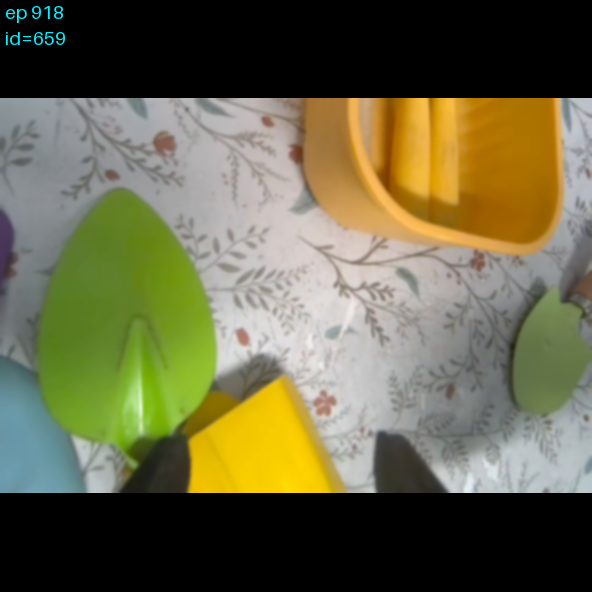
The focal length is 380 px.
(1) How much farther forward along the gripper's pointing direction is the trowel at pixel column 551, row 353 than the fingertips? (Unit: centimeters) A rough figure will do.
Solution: 17 centimetres
